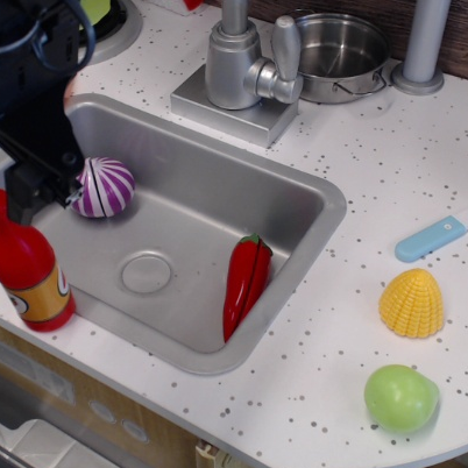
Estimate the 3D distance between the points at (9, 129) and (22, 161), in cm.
1.9
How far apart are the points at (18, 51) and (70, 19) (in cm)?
3.1
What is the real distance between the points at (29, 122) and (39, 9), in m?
0.060
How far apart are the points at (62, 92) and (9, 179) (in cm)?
4.2
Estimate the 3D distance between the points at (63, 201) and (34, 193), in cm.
1.2
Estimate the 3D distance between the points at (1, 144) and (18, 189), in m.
0.024
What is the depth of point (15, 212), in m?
0.321
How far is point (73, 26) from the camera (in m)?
0.273
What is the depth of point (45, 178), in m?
0.292
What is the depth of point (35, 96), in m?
0.288
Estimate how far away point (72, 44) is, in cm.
28.2
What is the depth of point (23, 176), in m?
0.288
